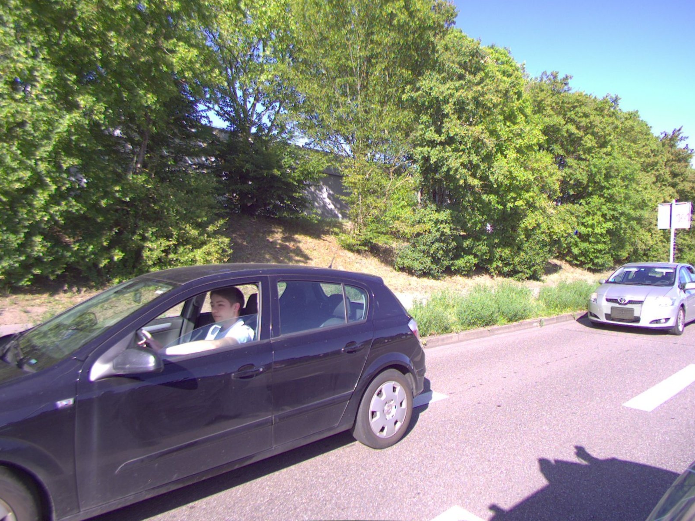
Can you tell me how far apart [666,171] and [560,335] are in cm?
3056

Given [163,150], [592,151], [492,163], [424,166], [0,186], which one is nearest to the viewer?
[0,186]

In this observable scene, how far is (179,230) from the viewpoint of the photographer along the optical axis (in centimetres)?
995

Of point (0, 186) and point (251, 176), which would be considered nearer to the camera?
point (0, 186)

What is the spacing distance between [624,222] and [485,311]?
19.7 metres

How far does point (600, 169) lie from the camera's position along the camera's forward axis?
2297cm

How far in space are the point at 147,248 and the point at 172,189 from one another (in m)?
1.49

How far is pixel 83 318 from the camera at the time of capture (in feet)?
9.78

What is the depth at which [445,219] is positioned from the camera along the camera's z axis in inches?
583

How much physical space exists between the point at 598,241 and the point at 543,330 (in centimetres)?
1858

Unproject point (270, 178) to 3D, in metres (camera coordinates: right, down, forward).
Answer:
(-2.48, -2.54, 13.87)

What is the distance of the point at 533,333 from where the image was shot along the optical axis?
29.1ft

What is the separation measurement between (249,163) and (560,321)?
983cm

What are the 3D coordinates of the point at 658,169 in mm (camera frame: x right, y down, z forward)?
(22591, -6315, 30855)

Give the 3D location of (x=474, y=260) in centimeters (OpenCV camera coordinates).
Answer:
(492, 0, 1657)

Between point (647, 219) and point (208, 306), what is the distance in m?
31.0

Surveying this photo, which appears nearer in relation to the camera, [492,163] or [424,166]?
[492,163]

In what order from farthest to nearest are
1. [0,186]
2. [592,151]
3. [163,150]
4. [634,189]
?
[592,151], [634,189], [163,150], [0,186]

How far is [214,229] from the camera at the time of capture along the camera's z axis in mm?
11220

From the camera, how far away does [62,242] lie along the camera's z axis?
10.3 meters

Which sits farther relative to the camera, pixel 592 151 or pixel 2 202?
pixel 592 151

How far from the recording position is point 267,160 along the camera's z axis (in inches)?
540

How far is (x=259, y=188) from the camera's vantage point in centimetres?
1491
